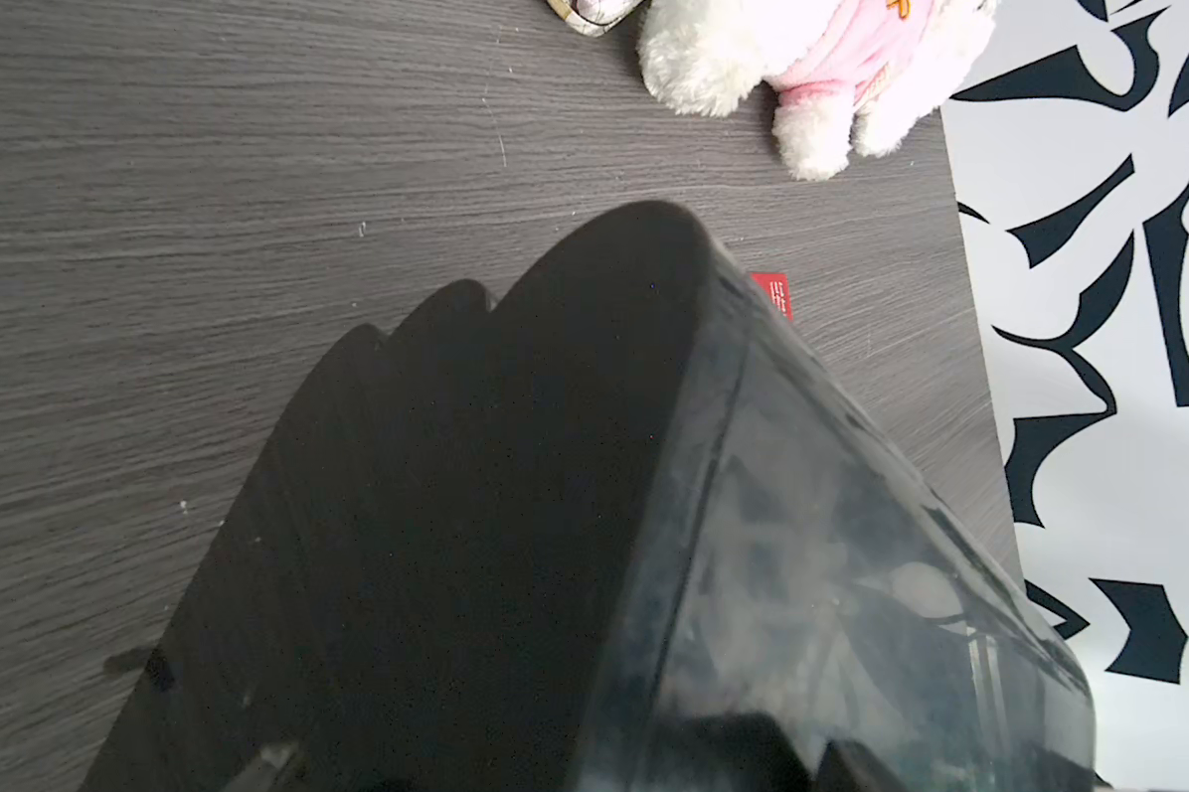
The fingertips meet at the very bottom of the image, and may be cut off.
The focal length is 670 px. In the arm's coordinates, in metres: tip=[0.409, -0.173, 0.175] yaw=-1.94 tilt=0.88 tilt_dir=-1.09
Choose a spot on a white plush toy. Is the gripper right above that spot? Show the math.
White plush toy: pixel (841, 2)
Going straight down, the gripper lands at: (551, 786)
Gap right in the picture: about 0.283 m
Gap up in the picture: about 0.308 m
Picture right, in the arm's axes = (cos(yaw), sin(yaw)) = (cos(-1.94), sin(-1.94)) = (-0.361, -0.933)
Picture up, in the arm's axes = (-sin(yaw), cos(yaw)) = (0.933, -0.361)
Move = gap right * picture right + gap up * picture up = 0.283 * (-0.361, -0.933) + 0.308 * (0.933, -0.361) = (0.185, -0.375) m
Target = tip + move = (0.409, -0.173) + (0.185, -0.375) = (0.594, -0.548) m
Distance to move = sqrt(0.185^2 + (-0.375)^2) = 0.418 m
Lined up (within 0.02 m)? 0.418 >= 0.02, so no
